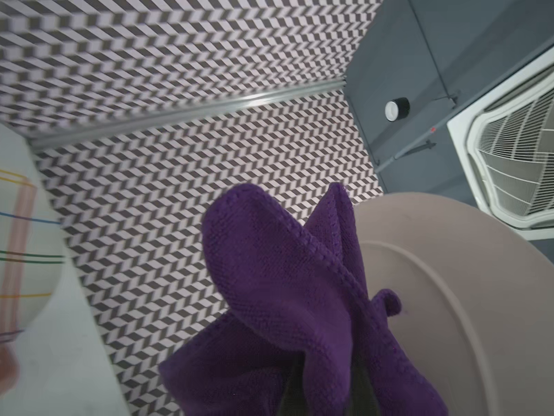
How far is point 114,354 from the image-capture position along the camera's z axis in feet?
1.99

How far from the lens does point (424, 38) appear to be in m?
1.49

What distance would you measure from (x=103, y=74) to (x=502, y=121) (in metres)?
1.40

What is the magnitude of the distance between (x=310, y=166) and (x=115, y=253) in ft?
1.95

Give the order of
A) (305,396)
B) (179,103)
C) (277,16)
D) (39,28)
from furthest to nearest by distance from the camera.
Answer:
(179,103) > (277,16) > (39,28) > (305,396)

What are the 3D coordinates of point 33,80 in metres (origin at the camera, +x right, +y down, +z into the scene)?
(-0.462, -0.228, 0.499)

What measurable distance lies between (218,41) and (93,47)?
24.1cm

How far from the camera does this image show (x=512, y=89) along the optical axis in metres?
0.88

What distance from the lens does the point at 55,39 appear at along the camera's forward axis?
450 millimetres

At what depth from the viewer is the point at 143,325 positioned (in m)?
0.63

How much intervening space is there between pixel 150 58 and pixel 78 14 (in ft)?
0.43

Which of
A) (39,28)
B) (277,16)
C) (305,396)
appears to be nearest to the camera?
(305,396)

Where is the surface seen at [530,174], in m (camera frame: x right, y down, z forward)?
(1.042, -0.130, 0.856)

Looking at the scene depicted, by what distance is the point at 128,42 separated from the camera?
1.640 feet

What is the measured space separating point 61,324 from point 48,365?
8.5 cm

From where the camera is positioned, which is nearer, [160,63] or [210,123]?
[160,63]

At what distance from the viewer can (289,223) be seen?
85 mm

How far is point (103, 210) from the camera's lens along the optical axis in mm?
651

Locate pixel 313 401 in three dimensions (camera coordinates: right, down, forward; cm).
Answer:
(1.0, 4.9, 6.1)

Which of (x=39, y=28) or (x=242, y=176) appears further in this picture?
(x=242, y=176)

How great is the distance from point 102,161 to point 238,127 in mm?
371

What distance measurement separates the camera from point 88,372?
527mm
